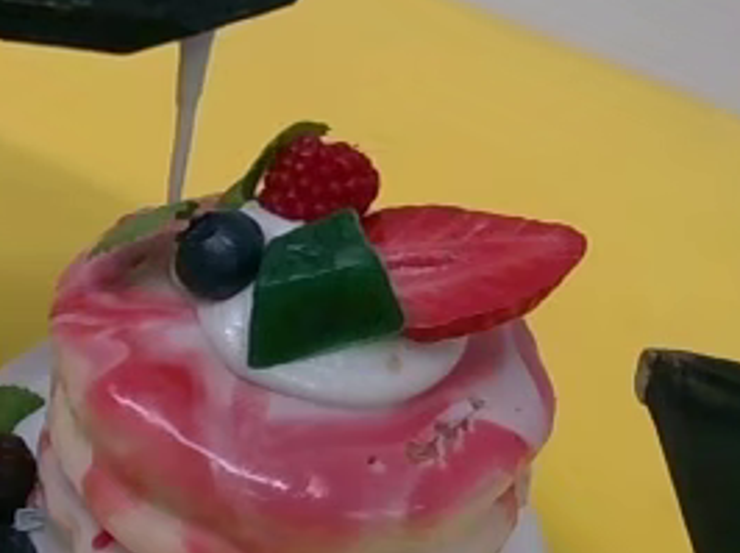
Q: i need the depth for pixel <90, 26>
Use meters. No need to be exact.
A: Looks like 0.17 m.
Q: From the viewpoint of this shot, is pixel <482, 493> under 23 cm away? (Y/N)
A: Y
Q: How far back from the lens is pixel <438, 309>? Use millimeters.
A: Approximately 168 mm.
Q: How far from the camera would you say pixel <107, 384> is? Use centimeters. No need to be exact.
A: Looks like 16 cm.
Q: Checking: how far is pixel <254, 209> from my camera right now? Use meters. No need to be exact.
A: The depth is 0.18 m.
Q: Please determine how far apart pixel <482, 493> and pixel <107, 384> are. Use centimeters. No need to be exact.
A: Best guess: 6 cm.
